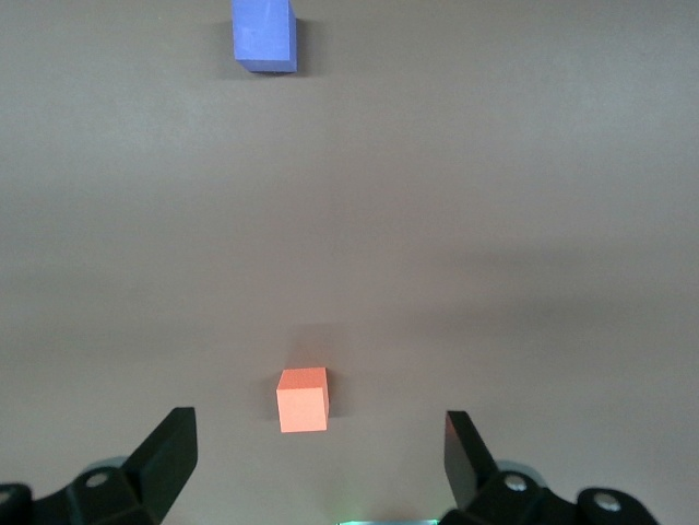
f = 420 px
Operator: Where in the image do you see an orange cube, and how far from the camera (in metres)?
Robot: (304, 399), 0.546 meters
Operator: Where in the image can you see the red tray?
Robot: Not in view.
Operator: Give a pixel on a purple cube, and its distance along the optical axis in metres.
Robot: (263, 34), 0.440 meters
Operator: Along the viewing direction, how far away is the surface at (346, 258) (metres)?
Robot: 0.561
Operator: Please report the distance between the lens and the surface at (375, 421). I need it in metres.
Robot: 0.617
